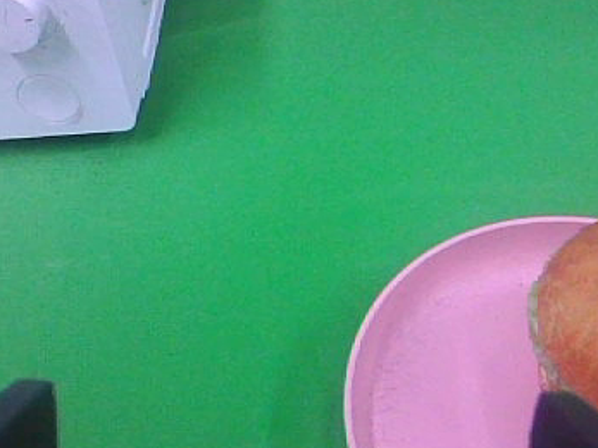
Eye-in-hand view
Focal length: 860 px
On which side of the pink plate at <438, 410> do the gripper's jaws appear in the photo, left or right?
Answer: Left
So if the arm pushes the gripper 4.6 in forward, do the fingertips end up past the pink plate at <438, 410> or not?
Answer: No
